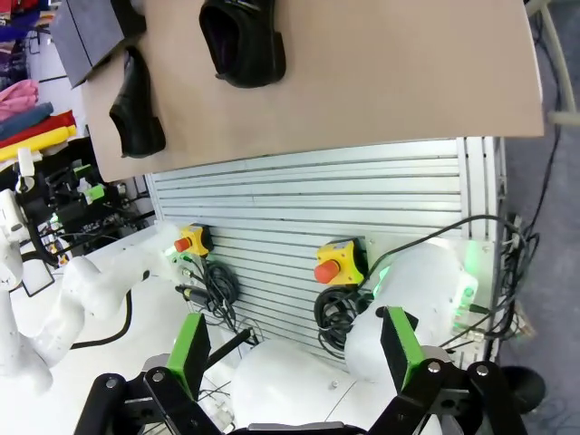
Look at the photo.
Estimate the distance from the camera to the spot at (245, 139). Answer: 54.4 centimeters
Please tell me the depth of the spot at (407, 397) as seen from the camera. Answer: 8.3 centimeters
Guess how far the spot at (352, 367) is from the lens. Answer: 39.7 centimeters
